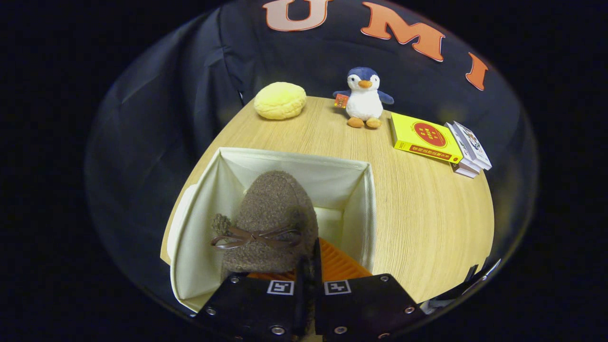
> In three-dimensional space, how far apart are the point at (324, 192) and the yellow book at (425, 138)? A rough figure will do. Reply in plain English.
About 16 inches apart.
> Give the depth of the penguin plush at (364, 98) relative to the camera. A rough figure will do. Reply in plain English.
Close to 15 inches.
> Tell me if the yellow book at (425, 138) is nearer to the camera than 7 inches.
no
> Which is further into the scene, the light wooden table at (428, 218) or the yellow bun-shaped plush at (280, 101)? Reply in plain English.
the yellow bun-shaped plush
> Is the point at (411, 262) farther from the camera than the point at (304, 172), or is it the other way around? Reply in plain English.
The point at (411, 262), it's more distant.
